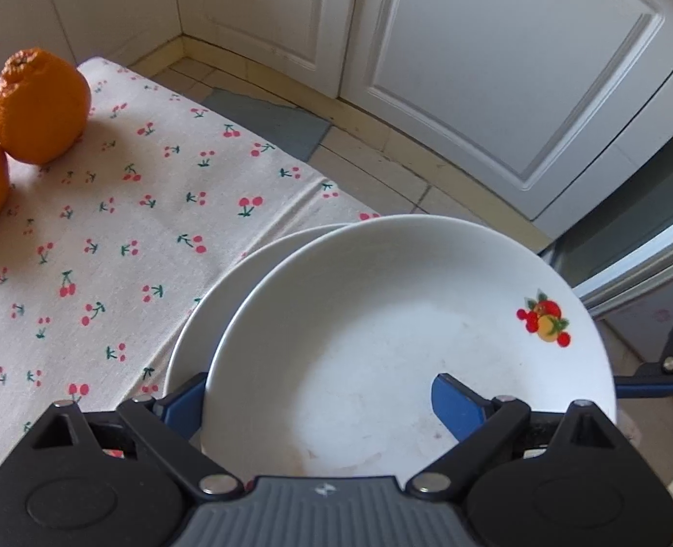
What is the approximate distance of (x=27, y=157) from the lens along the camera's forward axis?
18.5cm

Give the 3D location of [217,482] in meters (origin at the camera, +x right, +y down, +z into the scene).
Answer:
(-0.023, 0.040, 0.059)

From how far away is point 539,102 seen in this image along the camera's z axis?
1.875 feet

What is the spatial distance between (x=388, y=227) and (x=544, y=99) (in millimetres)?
636

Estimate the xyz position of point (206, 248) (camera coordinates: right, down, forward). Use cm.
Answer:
(-7.5, -1.5, 19.9)

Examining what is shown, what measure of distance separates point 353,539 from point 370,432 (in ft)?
0.354

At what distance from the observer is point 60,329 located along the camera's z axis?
16.6 cm

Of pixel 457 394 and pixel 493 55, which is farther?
pixel 493 55

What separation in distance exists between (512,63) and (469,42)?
91 mm

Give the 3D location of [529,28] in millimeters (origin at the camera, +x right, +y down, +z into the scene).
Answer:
(342, -436, 461)

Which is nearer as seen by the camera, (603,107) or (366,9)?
(603,107)

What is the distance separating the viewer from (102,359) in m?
0.165

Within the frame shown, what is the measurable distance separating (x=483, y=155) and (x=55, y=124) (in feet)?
2.665

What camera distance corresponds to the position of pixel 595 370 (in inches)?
5.13

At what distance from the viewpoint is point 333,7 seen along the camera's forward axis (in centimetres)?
64.5

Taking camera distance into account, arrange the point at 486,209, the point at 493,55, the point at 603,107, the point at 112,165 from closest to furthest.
1. the point at 112,165
2. the point at 603,107
3. the point at 493,55
4. the point at 486,209

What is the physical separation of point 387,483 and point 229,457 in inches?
3.38

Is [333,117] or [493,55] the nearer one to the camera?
[493,55]

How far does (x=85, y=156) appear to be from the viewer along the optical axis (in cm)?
21.6

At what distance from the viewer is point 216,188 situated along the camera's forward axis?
21.8 centimetres

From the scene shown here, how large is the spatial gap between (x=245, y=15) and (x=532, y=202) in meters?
0.894

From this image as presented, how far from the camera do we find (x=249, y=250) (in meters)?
0.199

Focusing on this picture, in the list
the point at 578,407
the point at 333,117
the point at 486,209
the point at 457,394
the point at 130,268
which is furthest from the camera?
the point at 333,117
